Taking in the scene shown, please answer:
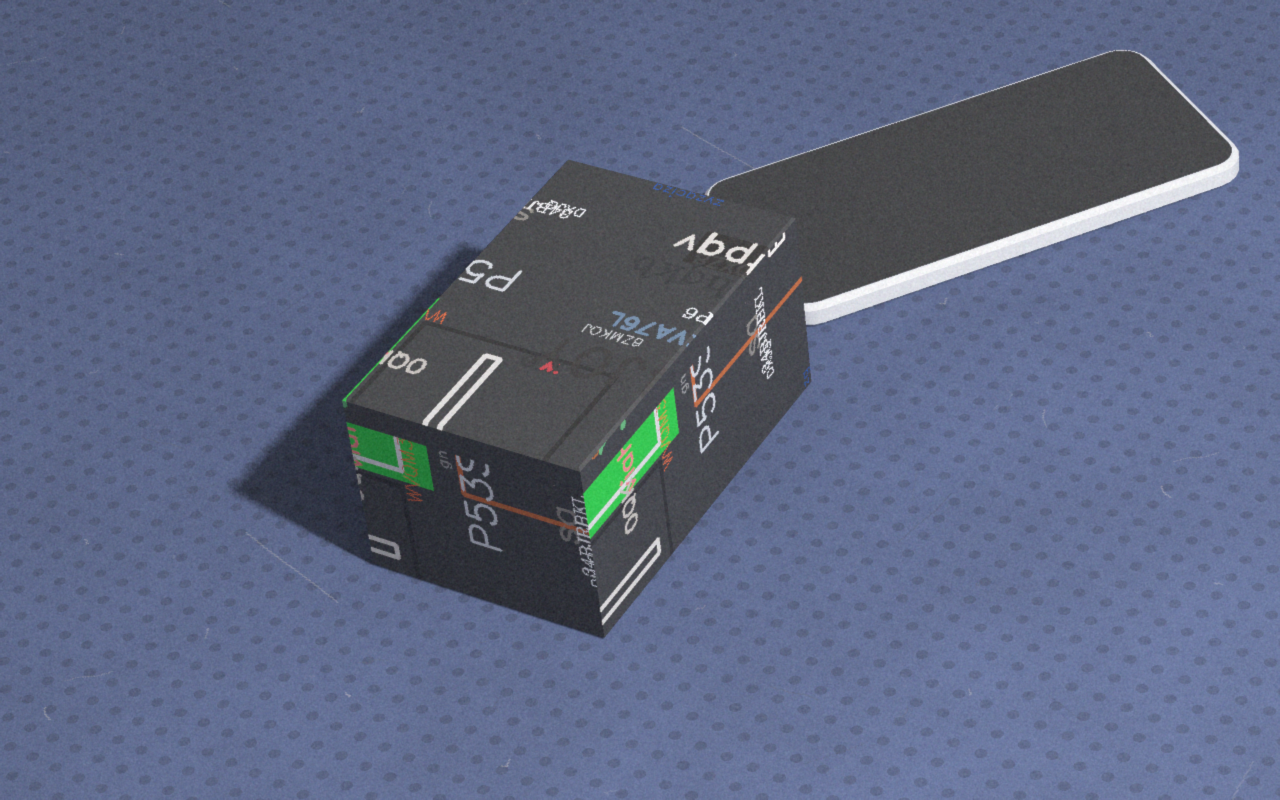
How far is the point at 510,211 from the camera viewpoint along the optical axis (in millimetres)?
1204

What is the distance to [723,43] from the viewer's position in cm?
126.4

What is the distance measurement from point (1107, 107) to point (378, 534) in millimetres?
286

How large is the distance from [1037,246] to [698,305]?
14.7 centimetres

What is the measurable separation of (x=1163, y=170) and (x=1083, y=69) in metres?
0.061

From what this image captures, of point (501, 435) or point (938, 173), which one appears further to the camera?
point (938, 173)

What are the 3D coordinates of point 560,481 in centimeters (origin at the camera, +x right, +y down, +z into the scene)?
(-2.1, 2.2, 101.4)

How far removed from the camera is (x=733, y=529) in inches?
42.34

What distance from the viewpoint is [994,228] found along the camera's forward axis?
3.798 feet

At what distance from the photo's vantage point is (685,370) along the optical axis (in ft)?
3.435

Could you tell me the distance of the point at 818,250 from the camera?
1.158m

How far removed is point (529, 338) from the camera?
1.053 metres

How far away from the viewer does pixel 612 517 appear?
1.031 meters

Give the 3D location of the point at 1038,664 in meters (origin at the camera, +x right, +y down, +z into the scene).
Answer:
(0.106, 0.070, 1.021)

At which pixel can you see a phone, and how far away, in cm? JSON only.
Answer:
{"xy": [987, 180], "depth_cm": 117.7}

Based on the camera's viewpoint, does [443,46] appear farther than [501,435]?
Yes

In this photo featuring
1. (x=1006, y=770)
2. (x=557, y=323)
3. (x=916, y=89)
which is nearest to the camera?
(x=1006, y=770)
